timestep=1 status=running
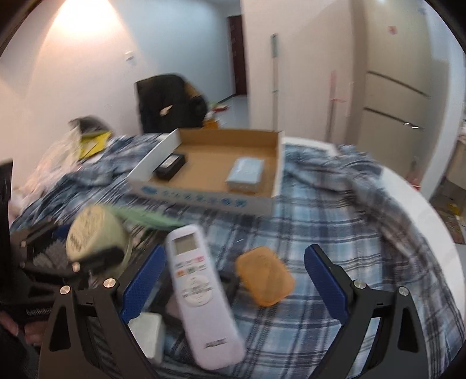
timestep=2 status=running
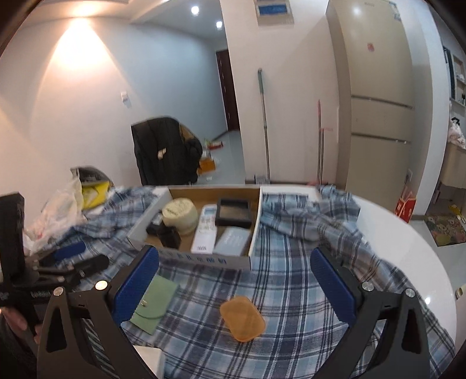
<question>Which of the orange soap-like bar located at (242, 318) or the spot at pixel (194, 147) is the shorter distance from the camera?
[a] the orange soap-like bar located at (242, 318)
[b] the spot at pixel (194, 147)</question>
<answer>a</answer>
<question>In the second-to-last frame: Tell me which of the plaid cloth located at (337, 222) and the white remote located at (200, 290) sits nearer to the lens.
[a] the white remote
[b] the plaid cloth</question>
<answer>a</answer>
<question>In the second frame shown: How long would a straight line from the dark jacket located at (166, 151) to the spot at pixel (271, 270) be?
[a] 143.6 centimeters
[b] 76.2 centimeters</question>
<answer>a</answer>
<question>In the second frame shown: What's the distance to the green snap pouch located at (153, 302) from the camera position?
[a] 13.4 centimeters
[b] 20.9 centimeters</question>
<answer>b</answer>
